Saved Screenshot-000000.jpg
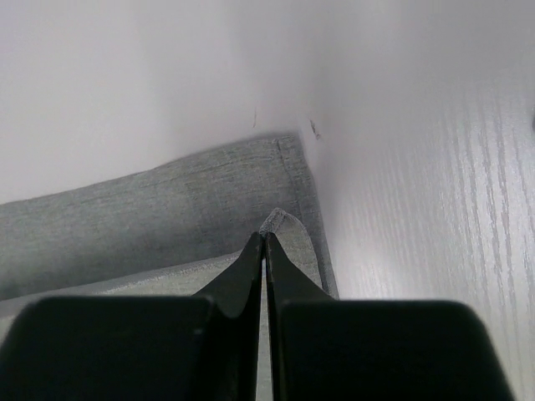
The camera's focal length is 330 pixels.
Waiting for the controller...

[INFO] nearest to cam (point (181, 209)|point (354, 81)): point (354, 81)
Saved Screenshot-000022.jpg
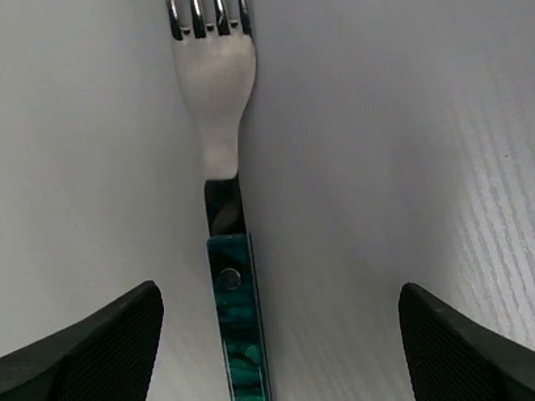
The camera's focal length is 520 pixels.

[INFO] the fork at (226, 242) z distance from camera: 5.8 in
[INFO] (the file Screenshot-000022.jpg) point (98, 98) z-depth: 6.4 in
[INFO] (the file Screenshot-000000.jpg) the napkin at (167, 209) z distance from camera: 8.5 in
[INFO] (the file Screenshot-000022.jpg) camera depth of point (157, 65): 6.2 in
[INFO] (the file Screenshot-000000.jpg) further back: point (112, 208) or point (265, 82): point (112, 208)
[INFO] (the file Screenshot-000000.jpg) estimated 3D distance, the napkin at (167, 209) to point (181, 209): 0.4 in
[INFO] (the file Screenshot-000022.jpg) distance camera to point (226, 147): 6.0 in
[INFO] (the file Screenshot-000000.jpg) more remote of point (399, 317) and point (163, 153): point (163, 153)
